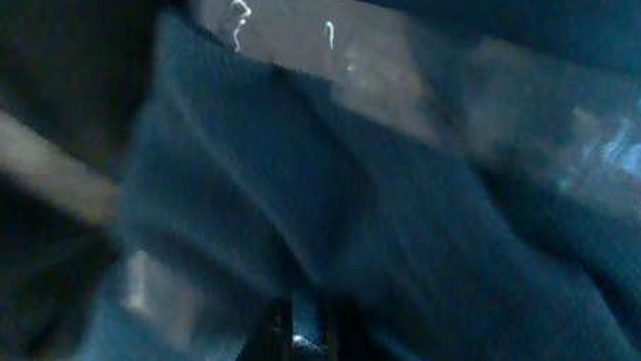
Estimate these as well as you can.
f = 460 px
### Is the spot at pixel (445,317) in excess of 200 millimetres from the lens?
nope

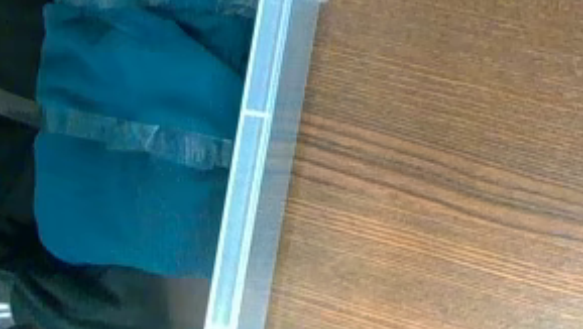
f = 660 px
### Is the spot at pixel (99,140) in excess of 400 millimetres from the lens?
nope

